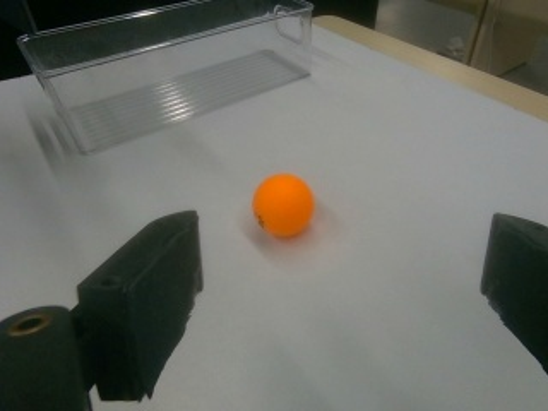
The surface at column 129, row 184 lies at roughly 30.6 cm from the camera.
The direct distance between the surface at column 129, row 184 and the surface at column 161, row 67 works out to 10.6 cm.
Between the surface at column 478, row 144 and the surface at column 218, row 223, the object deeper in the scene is the surface at column 478, row 144.
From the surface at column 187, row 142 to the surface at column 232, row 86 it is 8.1 cm.
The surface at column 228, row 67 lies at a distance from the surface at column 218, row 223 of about 17.5 cm.
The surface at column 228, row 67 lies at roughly 36.4 cm from the camera.
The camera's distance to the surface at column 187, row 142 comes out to 34.2 cm.
